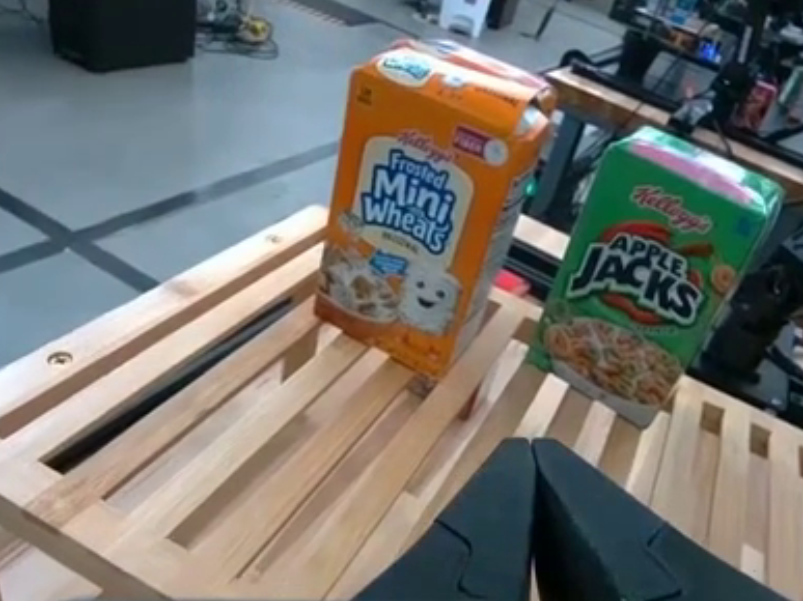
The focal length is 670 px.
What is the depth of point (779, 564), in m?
0.283
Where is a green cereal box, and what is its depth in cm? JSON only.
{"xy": [675, 220], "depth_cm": 28.1}
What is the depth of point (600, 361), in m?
0.326
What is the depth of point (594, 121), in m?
1.706
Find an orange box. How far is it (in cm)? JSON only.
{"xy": [445, 131], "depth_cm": 25.9}
